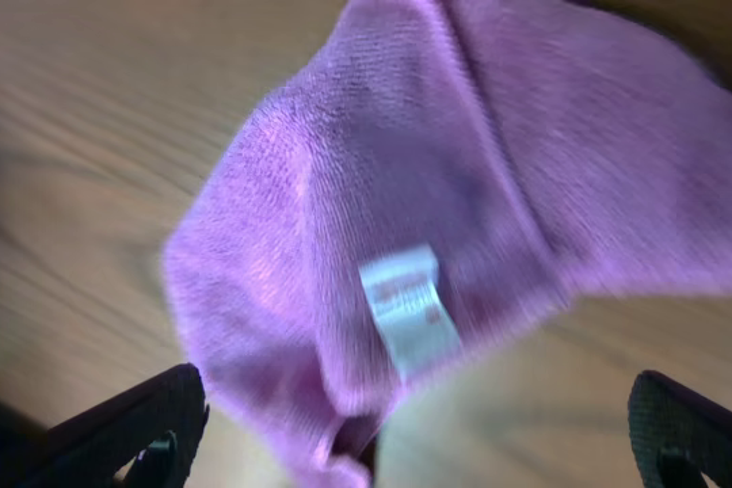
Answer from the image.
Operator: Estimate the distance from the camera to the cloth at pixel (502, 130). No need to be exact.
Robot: roughly 15 cm
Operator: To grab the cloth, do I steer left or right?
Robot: right
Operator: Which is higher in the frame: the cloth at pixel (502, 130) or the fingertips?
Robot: the cloth at pixel (502, 130)
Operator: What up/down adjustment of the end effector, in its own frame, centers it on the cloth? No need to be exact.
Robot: 4 cm up
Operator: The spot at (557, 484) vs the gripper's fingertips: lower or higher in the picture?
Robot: lower
